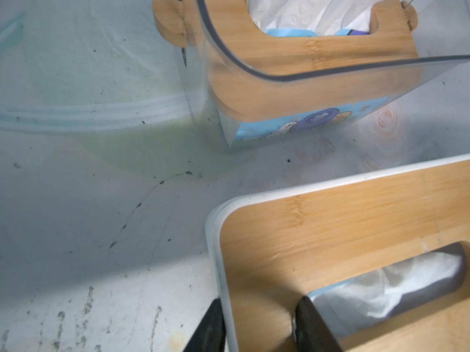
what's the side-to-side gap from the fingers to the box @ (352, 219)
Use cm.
4.5 cm to the right.
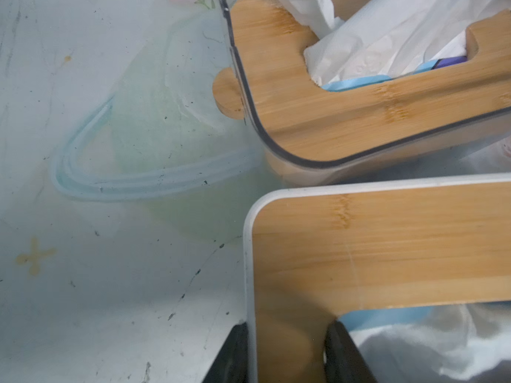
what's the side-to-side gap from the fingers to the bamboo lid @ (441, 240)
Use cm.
5.9 cm to the right.
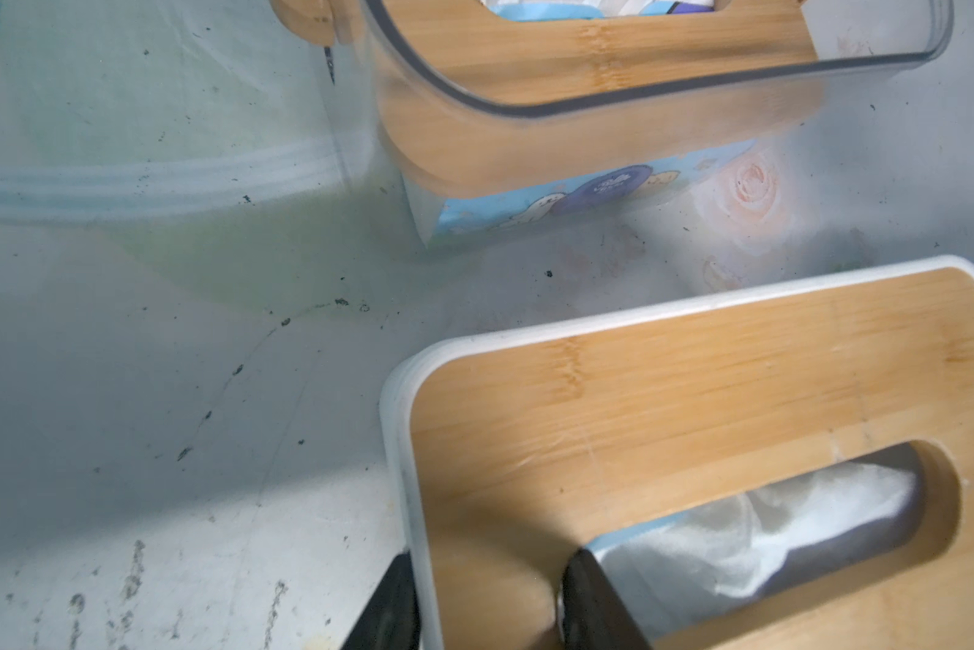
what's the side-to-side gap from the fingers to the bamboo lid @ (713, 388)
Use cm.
5.3 cm to the right.
